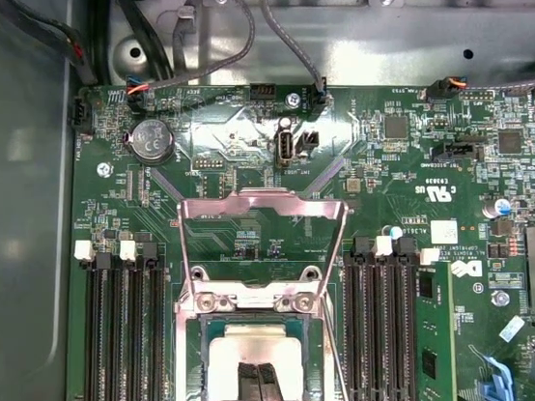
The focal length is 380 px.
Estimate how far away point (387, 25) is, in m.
0.211
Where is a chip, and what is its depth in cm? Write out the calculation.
Location: (510, 137)
Opposite edges: (510, 129), (510, 154)
Apparent size = 154 − 129 = 25 px
True size ≈ 1.2 cm
Depth = focal length × true size / apparent size = 380 × 1.2 / 25 = 18.2 cm
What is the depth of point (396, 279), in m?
0.181
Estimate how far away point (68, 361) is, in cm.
18.2
